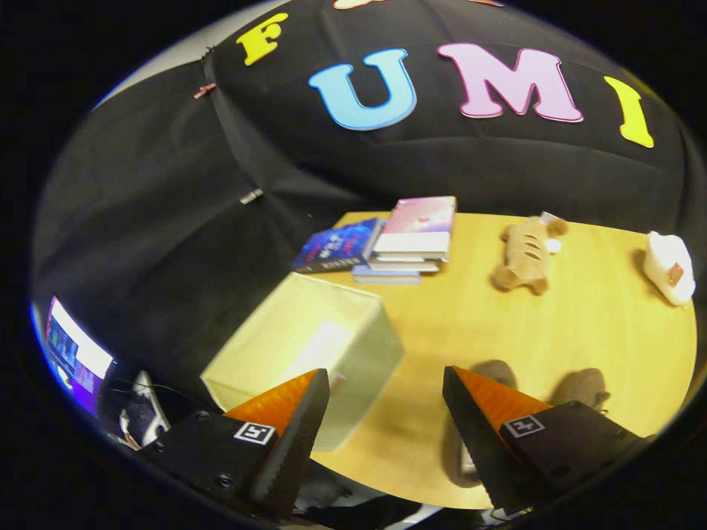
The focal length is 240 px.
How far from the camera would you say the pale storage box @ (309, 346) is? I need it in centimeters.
48.7
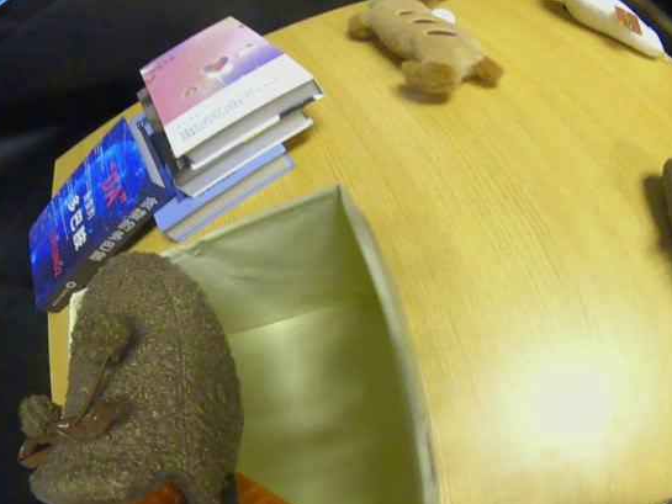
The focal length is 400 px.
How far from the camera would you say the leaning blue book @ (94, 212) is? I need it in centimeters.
42.9
